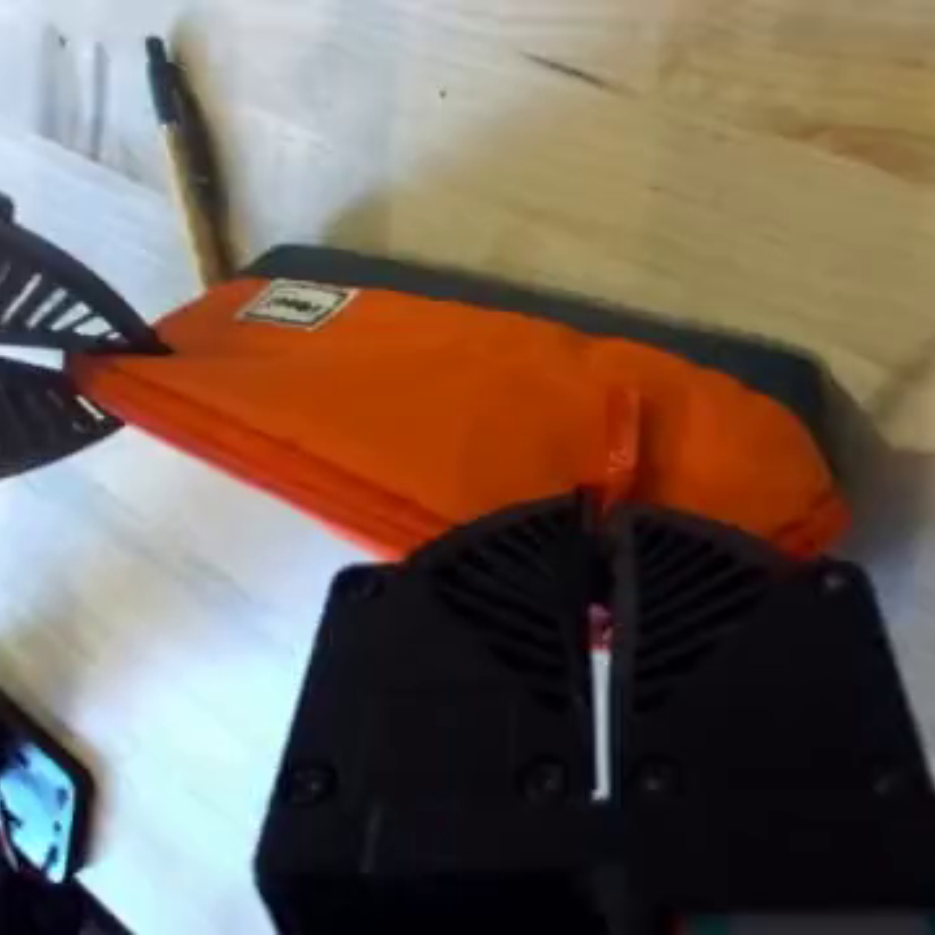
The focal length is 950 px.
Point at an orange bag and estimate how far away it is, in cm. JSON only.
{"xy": [416, 411], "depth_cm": 23.1}
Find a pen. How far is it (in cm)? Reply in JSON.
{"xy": [180, 120], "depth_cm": 35.5}
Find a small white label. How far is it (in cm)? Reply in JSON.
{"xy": [297, 302], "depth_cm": 28.5}
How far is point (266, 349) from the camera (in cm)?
26.5
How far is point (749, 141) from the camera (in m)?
0.258
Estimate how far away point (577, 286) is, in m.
0.291
